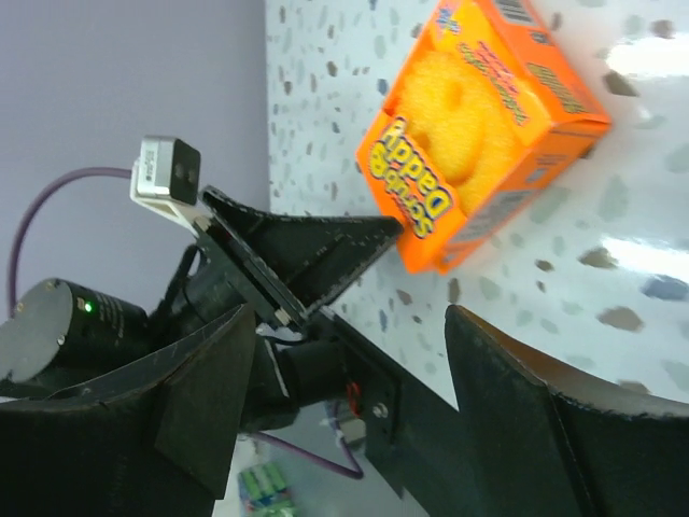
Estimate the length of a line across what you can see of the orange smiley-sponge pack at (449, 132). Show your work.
True size ≈ 13.6 cm
Endpoints: (375, 198), (553, 42)
Size in the image = √((553 − 375)² + (198 − 42)²) = 237 px
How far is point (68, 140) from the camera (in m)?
0.502
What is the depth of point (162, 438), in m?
0.077
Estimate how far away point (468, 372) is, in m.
0.120
